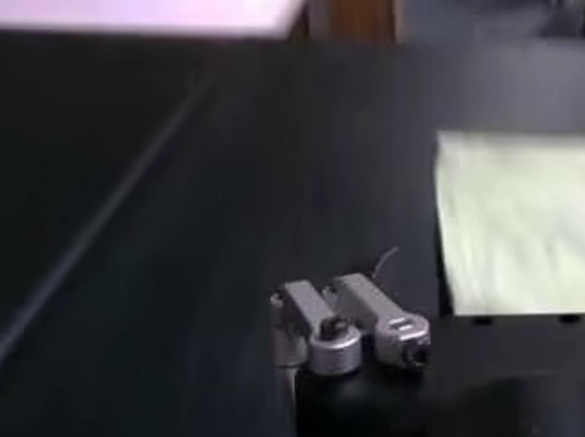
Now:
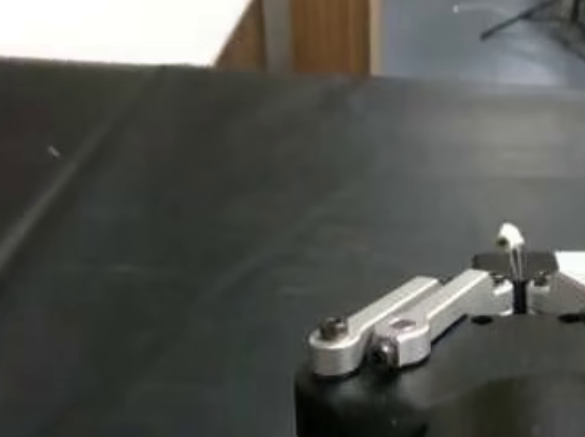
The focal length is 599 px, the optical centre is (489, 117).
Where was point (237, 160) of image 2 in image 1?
[306, 85]
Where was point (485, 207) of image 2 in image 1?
[469, 108]
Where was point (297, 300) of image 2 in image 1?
[348, 148]
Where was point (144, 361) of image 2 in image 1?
[263, 171]
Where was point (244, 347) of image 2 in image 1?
[319, 167]
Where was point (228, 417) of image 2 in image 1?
[312, 193]
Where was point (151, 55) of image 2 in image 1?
[240, 32]
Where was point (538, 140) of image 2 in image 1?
[510, 73]
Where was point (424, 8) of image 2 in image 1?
[448, 31]
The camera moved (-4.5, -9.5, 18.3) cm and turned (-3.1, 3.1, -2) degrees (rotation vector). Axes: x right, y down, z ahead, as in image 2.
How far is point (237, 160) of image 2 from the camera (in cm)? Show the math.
Same point in image 1: (306, 85)
Lens distortion: small
Corrected for the turn = (306, 85) rotated by (3.1, -3.1, 2) degrees = (271, 44)
Shift in y = 44 - 160 = -116 px
Pixels from centre = 44 - 117 = -73 px
Depth = (focal length * move down - pixels from centre * move ahead) / shift = (599 * (-9.5) - (-73) * 18.3) / (-116) = (-5690.5 - (-1335.9)) / (-116) = -4354.6 / (-116) = 37.5 cm
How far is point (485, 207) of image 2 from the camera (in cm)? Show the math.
Same point in image 1: (469, 108)
Lens distortion: small
Corrected for the turn = (469, 108) rotated by (3.1, -3.1, 2) degrees = (437, 74)
Shift in y = 74 - 207 = -133 px
Pixels from centre = 74 - 117 = -43 px
Depth = (focal length * move down - pixels from centre * move ahead) / shift = (599 * (-9.5) - (-43) * 18.3) / (-133) = (-5690.5 - (-786.9)) / (-133) = -4903.6 / (-133) = 36.9 cm
